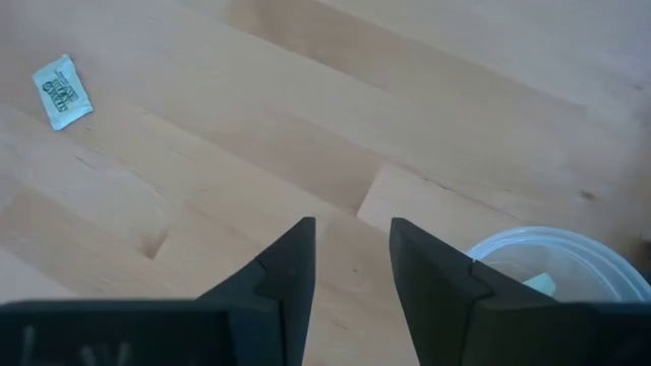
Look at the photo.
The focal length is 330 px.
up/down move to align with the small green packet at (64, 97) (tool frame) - up 2.7 centimetres
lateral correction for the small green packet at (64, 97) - left 22.6 centimetres
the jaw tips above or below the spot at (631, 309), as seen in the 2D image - above
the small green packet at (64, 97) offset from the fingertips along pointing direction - 18.1 centimetres
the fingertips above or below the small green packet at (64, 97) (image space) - below
